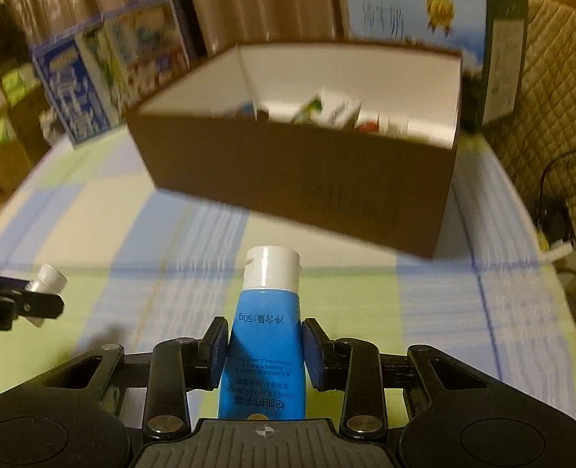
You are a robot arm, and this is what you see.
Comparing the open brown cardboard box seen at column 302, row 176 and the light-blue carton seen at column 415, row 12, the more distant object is the light-blue carton.
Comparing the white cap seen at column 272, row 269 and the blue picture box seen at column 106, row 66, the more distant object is the blue picture box.
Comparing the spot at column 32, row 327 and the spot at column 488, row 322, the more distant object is the spot at column 32, row 327.
